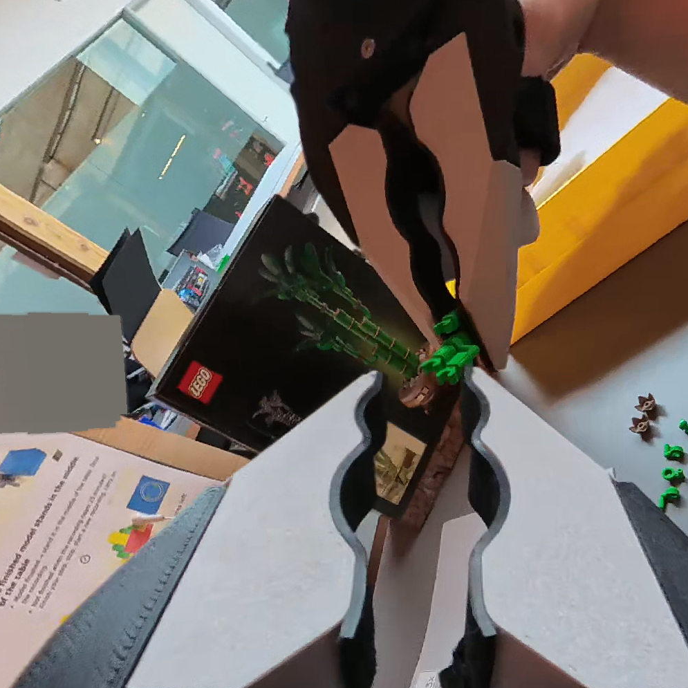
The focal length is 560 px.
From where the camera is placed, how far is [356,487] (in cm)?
9.9

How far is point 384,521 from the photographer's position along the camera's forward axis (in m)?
0.566

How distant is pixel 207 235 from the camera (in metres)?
3.630

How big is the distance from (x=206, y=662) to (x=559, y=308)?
0.508 metres

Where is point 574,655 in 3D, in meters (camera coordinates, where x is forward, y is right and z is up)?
(0.059, 0.028, -0.038)

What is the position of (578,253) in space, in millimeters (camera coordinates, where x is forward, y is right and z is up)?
(474, 208, 76)

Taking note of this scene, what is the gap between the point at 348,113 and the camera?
0.218 meters

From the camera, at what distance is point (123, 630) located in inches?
2.81

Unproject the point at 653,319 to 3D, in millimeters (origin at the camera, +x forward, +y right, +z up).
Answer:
(413, 246, 18)

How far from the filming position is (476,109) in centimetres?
17.7

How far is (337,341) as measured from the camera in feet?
1.615

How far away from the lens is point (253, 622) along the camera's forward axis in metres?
0.070

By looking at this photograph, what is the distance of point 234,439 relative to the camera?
45.1 centimetres
